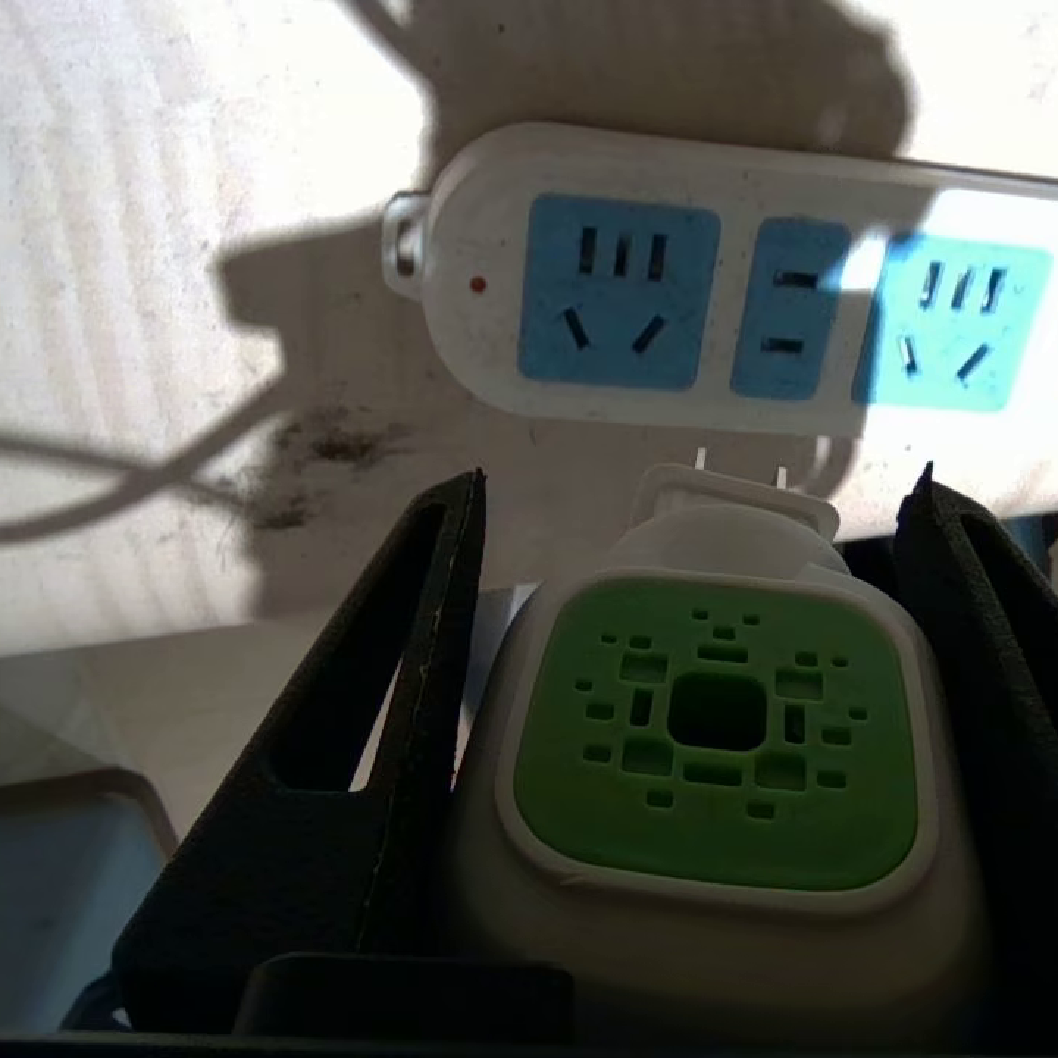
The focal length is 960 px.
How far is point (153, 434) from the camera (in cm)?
21.4
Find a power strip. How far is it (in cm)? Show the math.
Position in the image: (661, 281)
Edge pixels: (829, 434), (850, 160)
Apparent size = sqrt((850 - 829)^2 + (434 - 160)^2) = 275 px
True size ≈ 5.3 cm
Distance = focal length * true size / apparent size = 960 * 5.3 / 275 = 18.5 cm
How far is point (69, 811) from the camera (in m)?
1.06
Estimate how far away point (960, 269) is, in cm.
18.5
